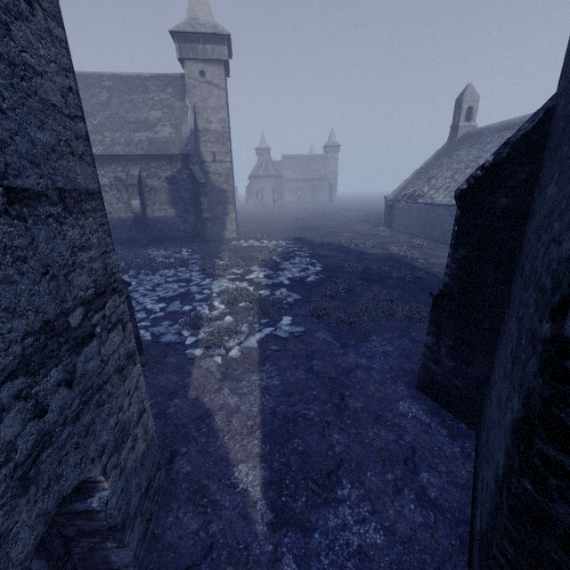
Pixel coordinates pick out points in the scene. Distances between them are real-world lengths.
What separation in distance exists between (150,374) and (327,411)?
4261mm

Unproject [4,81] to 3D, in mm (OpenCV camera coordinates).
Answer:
(-1790, -1296, 1815)

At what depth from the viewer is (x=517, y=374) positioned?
2.66 meters

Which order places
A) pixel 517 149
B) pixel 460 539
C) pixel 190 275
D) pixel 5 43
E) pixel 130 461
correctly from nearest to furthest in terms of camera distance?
pixel 5 43 → pixel 130 461 → pixel 460 539 → pixel 517 149 → pixel 190 275

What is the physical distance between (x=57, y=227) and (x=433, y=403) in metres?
6.58

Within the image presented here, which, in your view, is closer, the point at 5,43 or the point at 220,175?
the point at 5,43

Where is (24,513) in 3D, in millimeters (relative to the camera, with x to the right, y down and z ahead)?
(-1632, 1431, 1785)

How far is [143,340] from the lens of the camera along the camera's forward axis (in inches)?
332

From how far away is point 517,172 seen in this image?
12.8 ft

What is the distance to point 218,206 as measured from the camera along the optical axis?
84.4ft

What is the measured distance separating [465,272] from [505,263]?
25.1 inches

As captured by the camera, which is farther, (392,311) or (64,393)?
(392,311)

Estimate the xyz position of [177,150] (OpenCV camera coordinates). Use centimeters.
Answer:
(-810, -1011, 2150)

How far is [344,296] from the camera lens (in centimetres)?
1156

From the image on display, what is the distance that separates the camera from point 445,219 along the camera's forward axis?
21641mm

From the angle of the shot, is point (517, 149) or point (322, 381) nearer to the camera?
point (517, 149)

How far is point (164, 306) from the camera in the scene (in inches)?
424

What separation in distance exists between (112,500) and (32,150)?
3.18m

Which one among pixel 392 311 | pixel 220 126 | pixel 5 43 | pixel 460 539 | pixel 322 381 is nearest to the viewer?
pixel 5 43

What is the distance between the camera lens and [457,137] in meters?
27.6

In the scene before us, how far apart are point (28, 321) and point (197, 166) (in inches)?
904

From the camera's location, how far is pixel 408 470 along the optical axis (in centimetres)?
439

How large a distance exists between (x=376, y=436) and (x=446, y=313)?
8.35 ft
